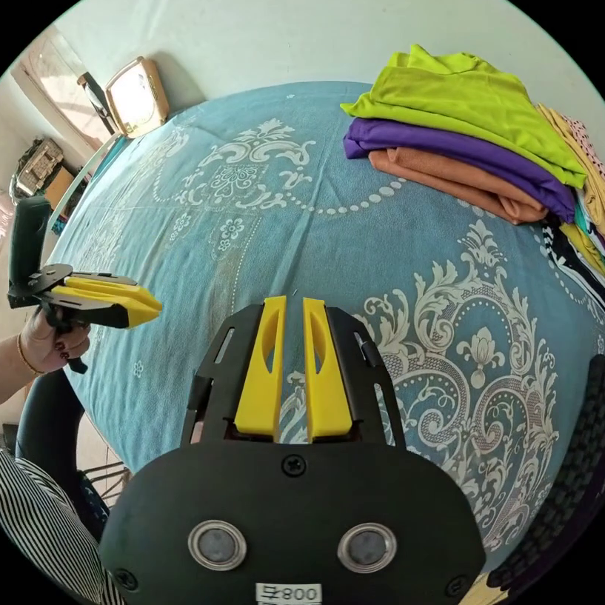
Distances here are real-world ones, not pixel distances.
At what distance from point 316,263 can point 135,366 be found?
34.6cm

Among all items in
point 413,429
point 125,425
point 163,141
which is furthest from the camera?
point 163,141

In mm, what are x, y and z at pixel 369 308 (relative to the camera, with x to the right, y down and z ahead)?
(80, 7, 239)

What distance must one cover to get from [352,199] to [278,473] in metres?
0.34

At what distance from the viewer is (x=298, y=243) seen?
28.7 cm

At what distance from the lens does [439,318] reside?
0.22 metres

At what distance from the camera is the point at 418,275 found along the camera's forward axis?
0.24m

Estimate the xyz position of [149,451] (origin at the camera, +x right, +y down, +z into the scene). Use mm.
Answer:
(-238, 235, 219)

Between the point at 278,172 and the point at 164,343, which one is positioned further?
the point at 278,172

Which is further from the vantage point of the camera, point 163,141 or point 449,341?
point 163,141

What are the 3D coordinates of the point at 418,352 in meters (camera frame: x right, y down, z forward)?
(0.132, 0.056, 0.212)

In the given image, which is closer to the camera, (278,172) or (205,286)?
(205,286)

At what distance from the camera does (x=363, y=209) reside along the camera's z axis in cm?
28.7

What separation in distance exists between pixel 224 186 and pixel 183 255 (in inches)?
6.60

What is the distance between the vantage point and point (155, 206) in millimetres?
411

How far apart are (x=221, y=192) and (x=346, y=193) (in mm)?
246

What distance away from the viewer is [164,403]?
0.24 m

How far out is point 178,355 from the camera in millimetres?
266

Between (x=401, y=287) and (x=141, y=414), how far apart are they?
0.43 meters

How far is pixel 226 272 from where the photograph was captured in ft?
0.97

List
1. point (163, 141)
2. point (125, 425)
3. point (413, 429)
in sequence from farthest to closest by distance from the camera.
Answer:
point (163, 141), point (125, 425), point (413, 429)

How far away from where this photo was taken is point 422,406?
0.629ft

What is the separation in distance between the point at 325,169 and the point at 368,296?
0.817 feet
